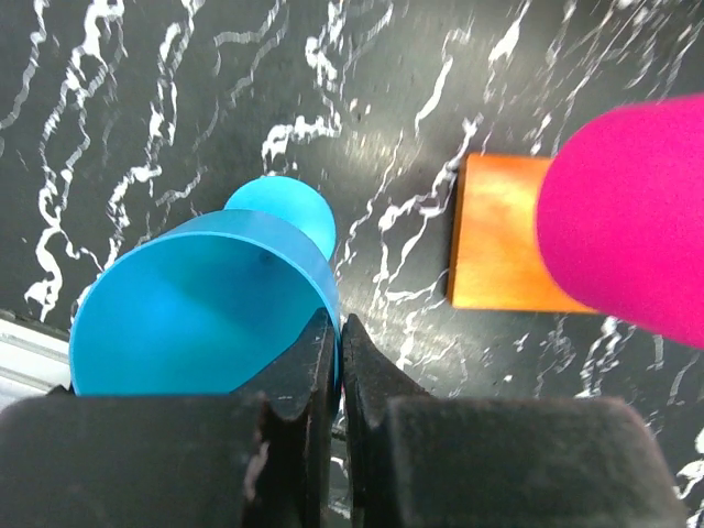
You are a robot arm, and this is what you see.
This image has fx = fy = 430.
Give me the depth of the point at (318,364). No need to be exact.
10 centimeters

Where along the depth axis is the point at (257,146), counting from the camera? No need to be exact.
33 centimeters

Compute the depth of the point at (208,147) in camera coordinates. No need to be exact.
33 centimeters

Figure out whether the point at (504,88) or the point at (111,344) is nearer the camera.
the point at (111,344)

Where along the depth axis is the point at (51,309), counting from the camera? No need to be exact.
34 centimeters

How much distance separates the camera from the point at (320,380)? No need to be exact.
9 centimeters

